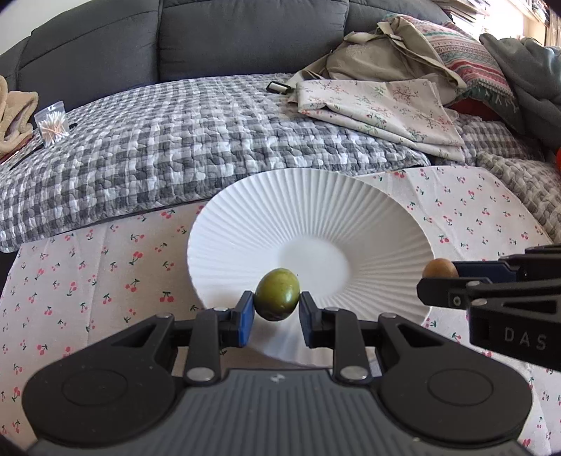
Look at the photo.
How far away does point (191,370) sit from the point where this was shot? No need to be exact.
Answer:
0.06 m from the camera.
Distance from point (425,308) to point (437,401)? No need to be exact.
Answer:
Around 0.15 m.
Could you estimate how far point (106,82) is from the camera? No need to be exact.
Answer:
The depth is 0.56 m.
How far off is point (202,113) from whoever took this picture? No need to be exact.
Answer:
Looks like 0.37 m.
How far is point (343,18) from where the picture was taken? No need to be exact.
Answer:
0.61 m.
